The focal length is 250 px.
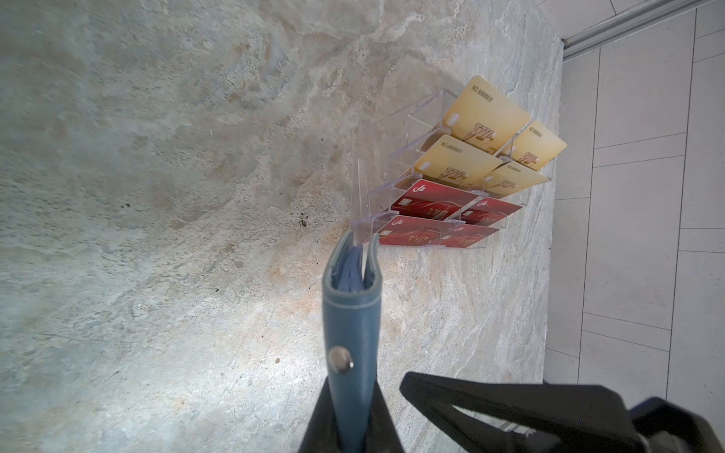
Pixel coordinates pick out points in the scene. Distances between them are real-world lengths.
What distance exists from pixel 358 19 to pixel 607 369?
760mm

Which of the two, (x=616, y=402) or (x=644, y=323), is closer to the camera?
(x=616, y=402)

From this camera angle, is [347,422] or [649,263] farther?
[649,263]

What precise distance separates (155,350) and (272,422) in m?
0.108

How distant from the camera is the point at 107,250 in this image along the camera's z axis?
13.9cm

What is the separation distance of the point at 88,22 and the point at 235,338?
0.647 feet

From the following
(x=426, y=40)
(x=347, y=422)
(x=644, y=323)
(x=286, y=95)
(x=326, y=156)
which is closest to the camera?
(x=347, y=422)

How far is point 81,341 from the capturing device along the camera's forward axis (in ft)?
0.430

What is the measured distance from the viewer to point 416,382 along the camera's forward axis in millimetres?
114

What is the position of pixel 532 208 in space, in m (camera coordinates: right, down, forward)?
(0.331, -0.030, 0.515)

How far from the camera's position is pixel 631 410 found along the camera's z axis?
10.3cm

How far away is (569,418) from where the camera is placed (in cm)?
9.1

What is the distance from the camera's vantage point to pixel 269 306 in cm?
19.7

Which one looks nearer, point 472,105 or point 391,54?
point 472,105

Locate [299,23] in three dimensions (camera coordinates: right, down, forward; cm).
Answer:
(-5.3, -15.5, 21.4)

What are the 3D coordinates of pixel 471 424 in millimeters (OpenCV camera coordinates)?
(52, 89, 119)

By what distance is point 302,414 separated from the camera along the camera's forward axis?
213 millimetres

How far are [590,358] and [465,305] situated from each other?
43.3 centimetres

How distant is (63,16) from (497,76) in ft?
1.566

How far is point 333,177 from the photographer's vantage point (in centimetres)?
23.4

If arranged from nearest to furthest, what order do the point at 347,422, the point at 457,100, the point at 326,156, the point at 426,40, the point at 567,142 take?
the point at 347,422 < the point at 457,100 < the point at 326,156 < the point at 426,40 < the point at 567,142

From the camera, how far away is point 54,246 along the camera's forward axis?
12.6cm

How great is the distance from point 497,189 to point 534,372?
0.470 m
